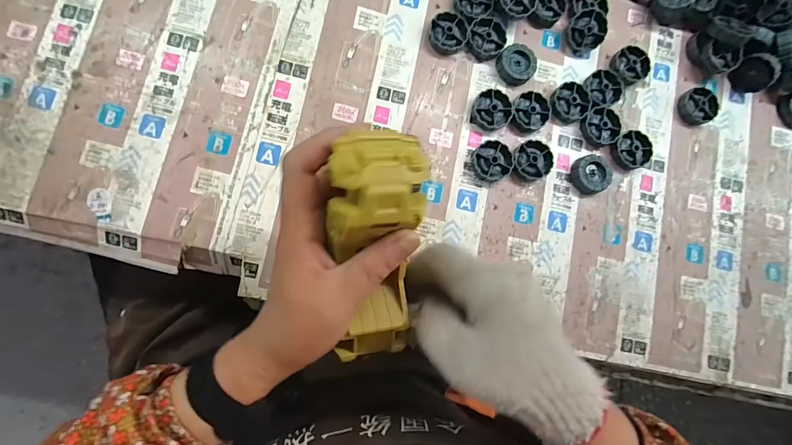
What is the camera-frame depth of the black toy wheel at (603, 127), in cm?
38.5
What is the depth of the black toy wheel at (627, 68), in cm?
39.4
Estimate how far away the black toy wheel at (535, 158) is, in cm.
37.1
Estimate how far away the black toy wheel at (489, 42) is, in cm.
37.8
